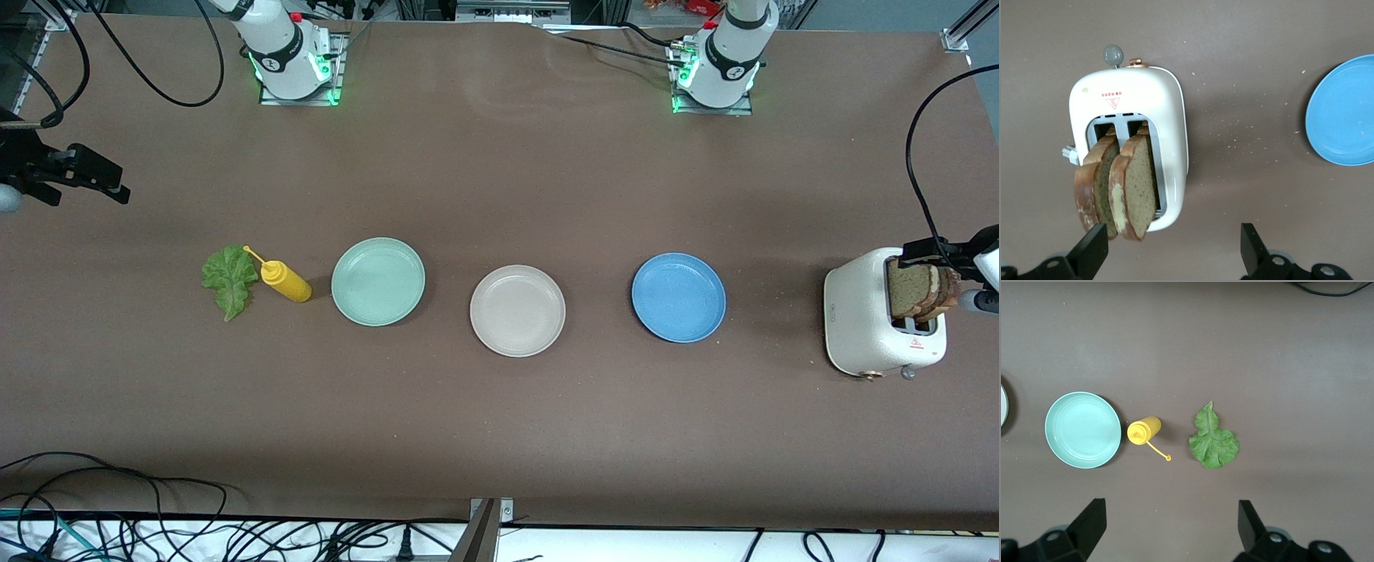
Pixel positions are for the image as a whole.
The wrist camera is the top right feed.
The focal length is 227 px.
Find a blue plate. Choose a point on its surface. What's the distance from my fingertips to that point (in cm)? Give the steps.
Where the fingertips would meet: pixel (1175, 227), depth ≈ 16.4 cm
Blue plate: pixel (1345, 110), depth ≈ 41.4 cm
Forward = object depth - fingertip depth = 41.4 - 16.4 = 25.0 cm
Right of the fingertips ≈ 29.8 cm
Down from the fingertips ≈ -12.0 cm
Distance = √(forward² + right² + down²) = √(25.0² + 29.8² + (-12.0)²) = 40.7 cm
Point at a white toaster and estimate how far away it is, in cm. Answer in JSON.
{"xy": [1170, 117], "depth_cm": 27.3}
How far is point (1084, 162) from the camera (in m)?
0.242
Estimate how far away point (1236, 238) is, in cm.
51.0
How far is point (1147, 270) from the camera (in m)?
0.543
